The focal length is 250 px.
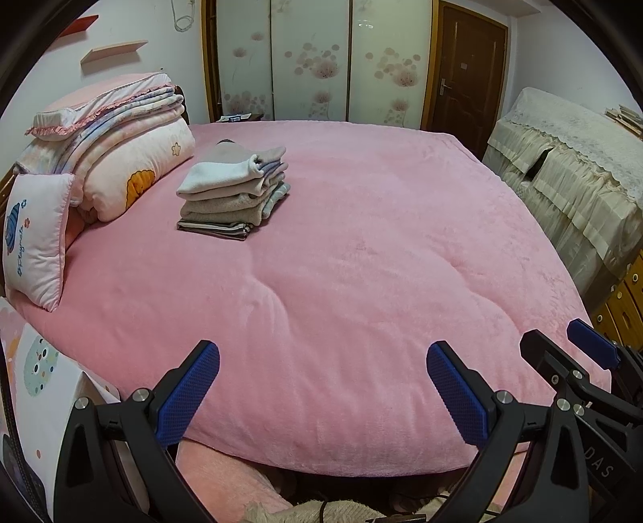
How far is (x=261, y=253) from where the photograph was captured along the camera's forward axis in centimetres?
46.9

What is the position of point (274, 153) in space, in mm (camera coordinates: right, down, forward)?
(-108, -284, 531)

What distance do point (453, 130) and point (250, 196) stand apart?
2.673m

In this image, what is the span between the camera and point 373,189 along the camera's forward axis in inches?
25.67

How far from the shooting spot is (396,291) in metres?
0.394

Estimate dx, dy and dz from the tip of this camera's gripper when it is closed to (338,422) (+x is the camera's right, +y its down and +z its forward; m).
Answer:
(0.022, 0.145, 0.128)

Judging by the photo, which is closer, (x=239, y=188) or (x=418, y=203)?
(x=239, y=188)

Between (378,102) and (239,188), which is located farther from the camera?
(378,102)

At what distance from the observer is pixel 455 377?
0.235 ft

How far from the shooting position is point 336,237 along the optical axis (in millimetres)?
492

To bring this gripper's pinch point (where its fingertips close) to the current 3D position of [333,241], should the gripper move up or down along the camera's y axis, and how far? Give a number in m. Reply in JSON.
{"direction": "up", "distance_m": 0.098}

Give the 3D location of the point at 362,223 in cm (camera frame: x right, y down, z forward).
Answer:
(9.4, -11.1, 53.1)

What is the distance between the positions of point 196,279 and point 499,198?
91.6cm

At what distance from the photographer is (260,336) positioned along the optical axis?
341 millimetres

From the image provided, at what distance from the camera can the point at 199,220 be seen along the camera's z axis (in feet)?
1.694

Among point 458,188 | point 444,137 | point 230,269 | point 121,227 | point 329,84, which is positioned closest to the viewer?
point 230,269

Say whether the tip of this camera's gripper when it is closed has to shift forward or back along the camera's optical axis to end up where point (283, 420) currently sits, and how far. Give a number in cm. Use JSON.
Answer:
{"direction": "forward", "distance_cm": 13.1}

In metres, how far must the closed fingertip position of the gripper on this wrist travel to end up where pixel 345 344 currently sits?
0.213

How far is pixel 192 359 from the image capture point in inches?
3.54

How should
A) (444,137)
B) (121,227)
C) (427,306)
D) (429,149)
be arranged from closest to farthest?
(427,306)
(121,227)
(429,149)
(444,137)

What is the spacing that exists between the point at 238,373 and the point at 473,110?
301.2 cm

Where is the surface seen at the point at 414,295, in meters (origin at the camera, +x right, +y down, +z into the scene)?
(0.158, 0.036, 0.388)

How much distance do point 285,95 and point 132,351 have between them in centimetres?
216.5

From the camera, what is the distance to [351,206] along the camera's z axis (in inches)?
23.06

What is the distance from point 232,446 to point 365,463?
6.77 inches

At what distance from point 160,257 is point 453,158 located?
3.815 feet

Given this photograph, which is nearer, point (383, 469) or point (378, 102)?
point (383, 469)
